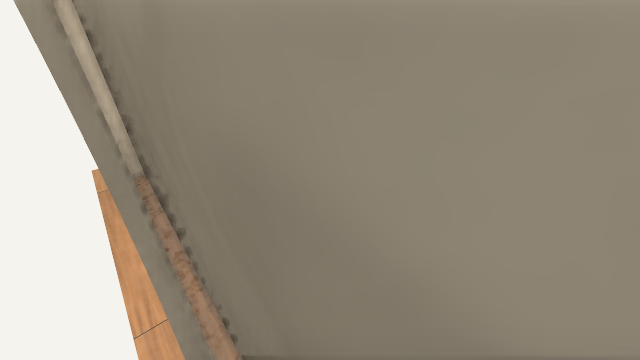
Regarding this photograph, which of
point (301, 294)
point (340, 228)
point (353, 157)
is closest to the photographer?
point (353, 157)

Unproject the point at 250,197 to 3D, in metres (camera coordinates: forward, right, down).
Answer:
(0.248, -0.066, 0.017)

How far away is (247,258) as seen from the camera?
0.35 metres

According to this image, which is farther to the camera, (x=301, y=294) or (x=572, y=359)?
(x=301, y=294)

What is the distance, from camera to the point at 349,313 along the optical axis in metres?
0.17

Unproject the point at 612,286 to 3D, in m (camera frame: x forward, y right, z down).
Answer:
(0.063, 0.070, 0.025)

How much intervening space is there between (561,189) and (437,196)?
0.108 feet

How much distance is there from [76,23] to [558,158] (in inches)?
82.26

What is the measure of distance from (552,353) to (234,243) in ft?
1.17

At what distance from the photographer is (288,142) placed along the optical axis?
0.516 feet

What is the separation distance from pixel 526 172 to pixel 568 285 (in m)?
0.03

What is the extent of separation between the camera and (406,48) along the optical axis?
0.08 meters

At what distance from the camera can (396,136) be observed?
9.6cm

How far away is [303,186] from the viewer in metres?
0.16

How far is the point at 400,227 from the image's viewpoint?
11.0 cm

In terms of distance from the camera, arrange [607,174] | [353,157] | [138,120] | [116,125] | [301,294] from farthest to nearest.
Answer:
[116,125] > [138,120] > [301,294] > [353,157] > [607,174]

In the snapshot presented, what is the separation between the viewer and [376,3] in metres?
0.08

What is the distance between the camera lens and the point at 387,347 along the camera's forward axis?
0.15 metres

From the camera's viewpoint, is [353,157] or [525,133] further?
[353,157]

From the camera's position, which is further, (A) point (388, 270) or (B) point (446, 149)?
(A) point (388, 270)

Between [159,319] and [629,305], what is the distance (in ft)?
4.62

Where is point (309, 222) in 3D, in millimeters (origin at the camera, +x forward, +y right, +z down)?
(173, -7, 28)

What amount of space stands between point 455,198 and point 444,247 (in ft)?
0.07
